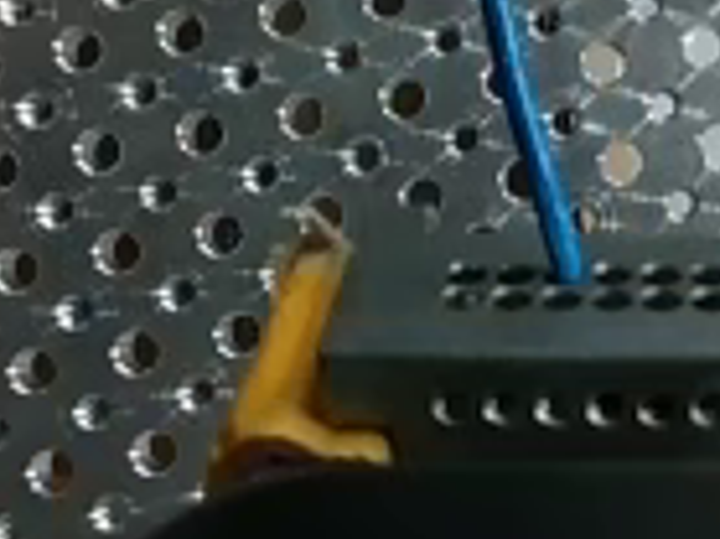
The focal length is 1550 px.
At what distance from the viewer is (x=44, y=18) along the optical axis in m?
0.324

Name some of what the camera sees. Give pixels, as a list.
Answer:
- black rectangular connector [603, 349]

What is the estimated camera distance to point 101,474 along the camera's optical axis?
32.9 cm

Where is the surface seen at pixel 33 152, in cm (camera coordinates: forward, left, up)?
(32.5, 6.4, 2.3)

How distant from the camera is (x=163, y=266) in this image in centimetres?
32.4

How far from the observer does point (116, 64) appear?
32.2 centimetres

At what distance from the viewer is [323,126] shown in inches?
12.65

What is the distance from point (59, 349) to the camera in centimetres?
32.6

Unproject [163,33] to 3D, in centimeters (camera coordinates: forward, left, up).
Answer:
(32.3, 3.9, 4.7)

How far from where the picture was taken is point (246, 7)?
0.320 meters

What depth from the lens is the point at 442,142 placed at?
0.319m
